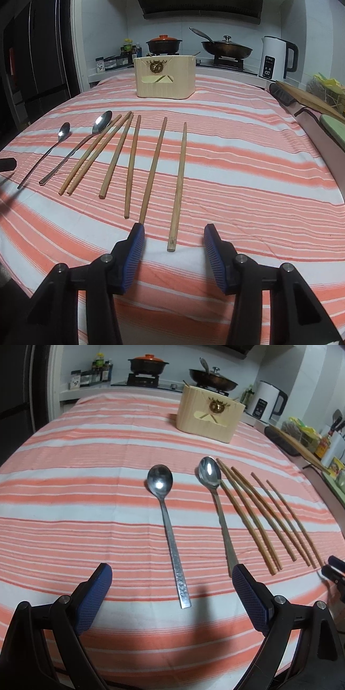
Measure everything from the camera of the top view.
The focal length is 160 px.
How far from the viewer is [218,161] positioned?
0.210 metres

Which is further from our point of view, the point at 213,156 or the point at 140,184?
the point at 213,156

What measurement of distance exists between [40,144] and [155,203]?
1.077ft

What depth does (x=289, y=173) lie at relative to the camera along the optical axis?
0.189 m

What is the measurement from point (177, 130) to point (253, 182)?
0.512 feet

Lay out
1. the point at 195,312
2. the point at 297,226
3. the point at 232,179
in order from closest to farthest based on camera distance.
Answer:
the point at 195,312 < the point at 297,226 < the point at 232,179

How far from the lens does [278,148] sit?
235 millimetres

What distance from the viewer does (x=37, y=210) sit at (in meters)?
0.149

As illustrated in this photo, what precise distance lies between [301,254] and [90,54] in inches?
49.50

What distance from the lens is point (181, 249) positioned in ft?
0.403

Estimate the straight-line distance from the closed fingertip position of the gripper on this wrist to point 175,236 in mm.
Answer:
11

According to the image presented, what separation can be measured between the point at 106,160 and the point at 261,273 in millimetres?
219

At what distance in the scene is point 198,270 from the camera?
10.7 cm

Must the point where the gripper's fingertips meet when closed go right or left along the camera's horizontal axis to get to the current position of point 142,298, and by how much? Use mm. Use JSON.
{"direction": "left", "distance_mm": 23}

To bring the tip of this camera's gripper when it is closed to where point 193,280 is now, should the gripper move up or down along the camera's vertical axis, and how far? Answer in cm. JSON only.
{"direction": "down", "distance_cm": 3.4}

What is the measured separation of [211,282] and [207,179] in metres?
0.113

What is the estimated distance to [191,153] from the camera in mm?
222

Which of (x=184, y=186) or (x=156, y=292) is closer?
(x=156, y=292)

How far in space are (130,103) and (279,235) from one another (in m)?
0.436

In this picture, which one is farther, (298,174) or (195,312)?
(298,174)

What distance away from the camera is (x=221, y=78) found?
0.657 metres

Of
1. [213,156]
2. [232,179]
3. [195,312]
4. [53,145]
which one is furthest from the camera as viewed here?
[53,145]

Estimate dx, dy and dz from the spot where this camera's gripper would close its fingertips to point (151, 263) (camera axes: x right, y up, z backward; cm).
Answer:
(-1.8, -2.6, 1.4)

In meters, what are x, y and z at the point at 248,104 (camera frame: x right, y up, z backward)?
(0.208, 0.191, -0.390)

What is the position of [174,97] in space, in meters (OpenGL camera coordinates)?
(0.007, 0.207, -0.416)

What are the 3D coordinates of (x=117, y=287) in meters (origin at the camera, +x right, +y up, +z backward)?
(-0.025, -0.052, -0.057)

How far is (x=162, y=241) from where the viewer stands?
13.0 centimetres
